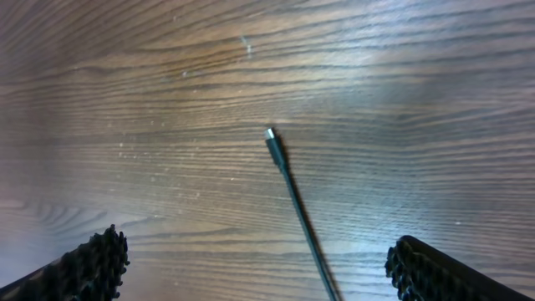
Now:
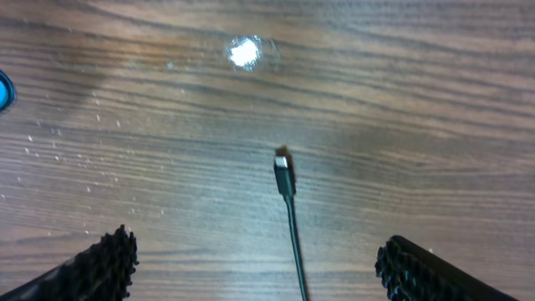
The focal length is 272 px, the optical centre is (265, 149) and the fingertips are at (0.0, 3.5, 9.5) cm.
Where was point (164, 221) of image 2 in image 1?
[200, 202]
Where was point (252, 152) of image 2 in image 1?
[249, 131]
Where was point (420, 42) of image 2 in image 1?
out of view
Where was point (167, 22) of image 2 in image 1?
[178, 45]
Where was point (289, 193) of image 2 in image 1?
[281, 162]
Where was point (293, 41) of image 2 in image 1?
[257, 32]
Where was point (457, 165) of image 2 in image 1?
[447, 111]
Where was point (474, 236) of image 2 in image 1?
[512, 198]
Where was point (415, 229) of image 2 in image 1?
[427, 195]
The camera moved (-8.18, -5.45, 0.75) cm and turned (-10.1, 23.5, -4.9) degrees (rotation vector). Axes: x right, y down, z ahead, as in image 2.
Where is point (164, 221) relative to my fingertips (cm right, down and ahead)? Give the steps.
Same point in image 1: (200, 202)
Lens distortion: small
Without the rotation = (200, 202) rotated by (10.1, -23.5, 4.9) degrees = (60, 147)
Shift in x = 60 − 164 = -104 px
Pixels from centre = 60 − 265 = -205 px
Depth = (focal length × move right − pixels from centre × move ahead) ÷ shift = (272 × (-8.18) − (-205) × 0.75) ÷ (-104) = (-2224.96 − (-153.75)) ÷ (-104) = -2071.21 ÷ (-104) = 19.9 cm
Right of the camera = (x − centre x) × depth ÷ focal length = (164 − 265) × 19.9 ÷ 272 = -7.4 cm
Down from the camera = (y − centre y) × depth ÷ focal length = (221 − 149) × 19.9 ÷ 272 = 5.3 cm
Offset = (right, down, depth) − fingertips = (-7.4, 5.3, 19.9) − (0.0, 3.5, 9.5) = (-7.4, 1.8, 10.4) cm
Would closing now pinch that exact spot? no
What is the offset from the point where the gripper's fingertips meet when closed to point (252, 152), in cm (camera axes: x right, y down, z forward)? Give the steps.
Same point in image 1: (249, 131)
Lens distortion: small
Without the rotation = (249, 131) rotated by (10.1, -23.5, 4.9) degrees = (129, 69)
Shift in x = 129 − 252 = -123 px
Pixels from centre = 129 − 265 = -136 px
Depth = (focal length × move right − pixels from centre × move ahead) ÷ shift = (272 × (-8.18) − (-136) × 0.75) ÷ (-123) = (-2224.96 − (-102)) ÷ (-123) = -2122.96 ÷ (-123) = 17.3 cm
Right of the camera = (x − centre x) × depth ÷ focal length = (252 − 265) × 17.3 ÷ 272 = -0.8 cm
Down from the camera = (y − centre y) × depth ÷ focal length = (152 − 149) × 17.3 ÷ 272 = 0.2 cm
Offset = (right, down, depth) − fingertips = (-0.8, 0.2, 17.3) − (0.0, 3.5, 9.5) = (-0.8, -3.3, 7.8) cm
Would closing now pinch that exact spot? no
